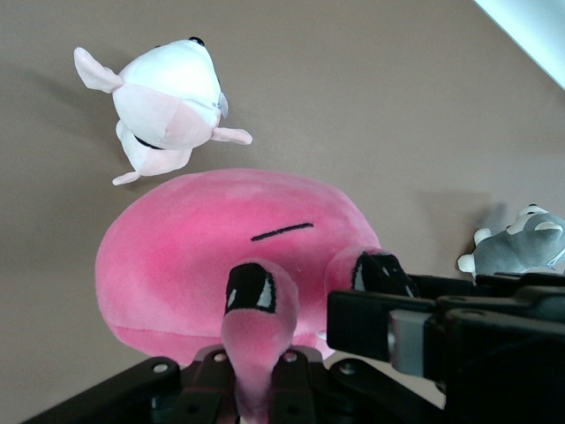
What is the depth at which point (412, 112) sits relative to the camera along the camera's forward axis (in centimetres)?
62.2

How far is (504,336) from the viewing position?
0.08m

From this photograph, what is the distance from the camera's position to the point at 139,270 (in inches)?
6.38

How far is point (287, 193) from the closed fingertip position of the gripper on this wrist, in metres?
0.08

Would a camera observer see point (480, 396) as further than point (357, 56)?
No

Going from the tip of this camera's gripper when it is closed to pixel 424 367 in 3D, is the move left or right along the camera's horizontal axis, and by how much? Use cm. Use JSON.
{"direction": "right", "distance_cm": 5.0}

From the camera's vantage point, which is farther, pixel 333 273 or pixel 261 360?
pixel 333 273

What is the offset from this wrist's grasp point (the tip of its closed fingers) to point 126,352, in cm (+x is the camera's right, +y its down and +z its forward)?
(-22.0, 13.6, 32.9)

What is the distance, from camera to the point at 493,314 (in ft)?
0.28

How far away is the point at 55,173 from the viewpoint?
0.42m

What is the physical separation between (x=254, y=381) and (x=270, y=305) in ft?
0.09

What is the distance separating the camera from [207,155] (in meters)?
0.49

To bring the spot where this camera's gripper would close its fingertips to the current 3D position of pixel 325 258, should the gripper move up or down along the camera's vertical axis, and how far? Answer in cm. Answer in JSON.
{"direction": "up", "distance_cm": 4.2}

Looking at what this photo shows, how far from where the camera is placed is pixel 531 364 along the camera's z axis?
0.08m

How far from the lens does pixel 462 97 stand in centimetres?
66.1

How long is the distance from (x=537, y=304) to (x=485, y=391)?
37 mm

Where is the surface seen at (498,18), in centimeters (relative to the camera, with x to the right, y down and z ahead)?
(40.8, -37.9, 65.0)

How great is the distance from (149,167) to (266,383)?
1.181 feet

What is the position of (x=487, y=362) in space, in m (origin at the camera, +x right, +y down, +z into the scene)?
(0.047, 0.034, 0.079)

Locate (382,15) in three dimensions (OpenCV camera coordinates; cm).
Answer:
(16.1, -33.1, 56.1)

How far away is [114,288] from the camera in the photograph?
0.537 feet

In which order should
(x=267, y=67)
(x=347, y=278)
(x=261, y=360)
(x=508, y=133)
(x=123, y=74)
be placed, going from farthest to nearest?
(x=508, y=133), (x=267, y=67), (x=123, y=74), (x=347, y=278), (x=261, y=360)

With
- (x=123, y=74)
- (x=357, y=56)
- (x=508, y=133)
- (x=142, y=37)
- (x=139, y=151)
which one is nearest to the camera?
(x=123, y=74)

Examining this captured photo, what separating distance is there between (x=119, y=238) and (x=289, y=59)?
43.1 cm

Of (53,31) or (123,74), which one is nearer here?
(123,74)

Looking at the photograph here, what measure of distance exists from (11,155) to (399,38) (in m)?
0.60

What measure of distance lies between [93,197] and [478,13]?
734mm
